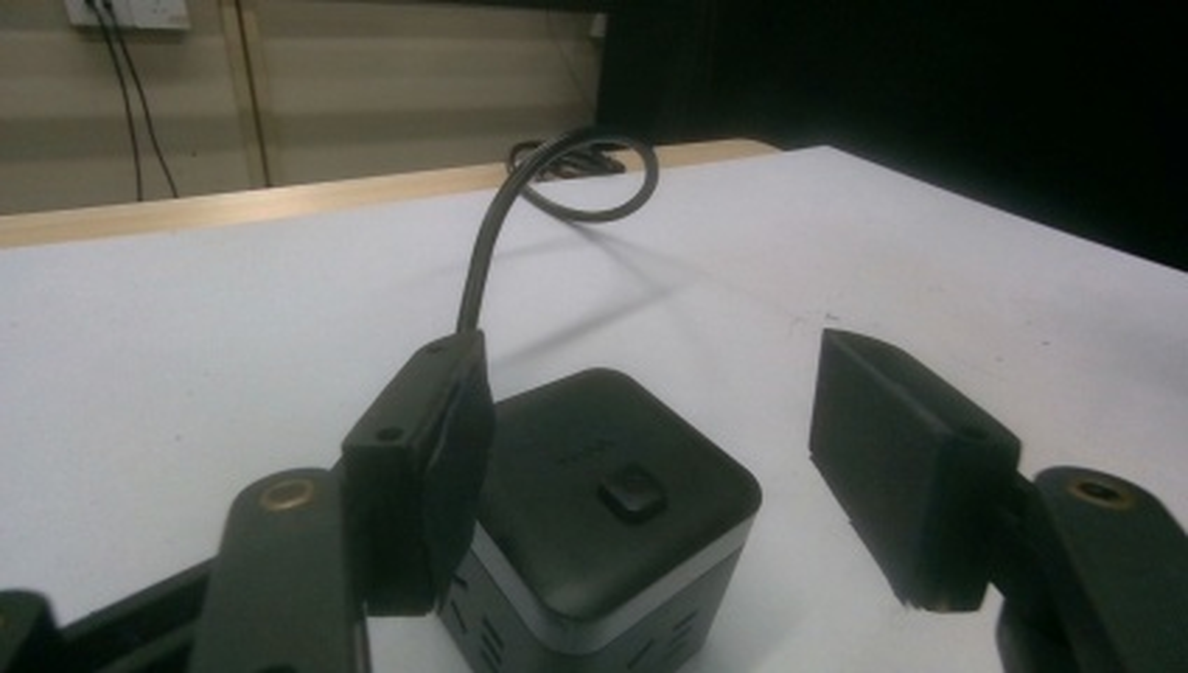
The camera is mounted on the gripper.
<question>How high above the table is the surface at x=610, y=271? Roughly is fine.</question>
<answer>It's 0 mm up.</answer>
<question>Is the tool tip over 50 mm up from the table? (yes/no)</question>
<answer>yes</answer>
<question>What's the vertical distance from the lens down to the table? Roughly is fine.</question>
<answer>The camera is at 157 mm.</answer>
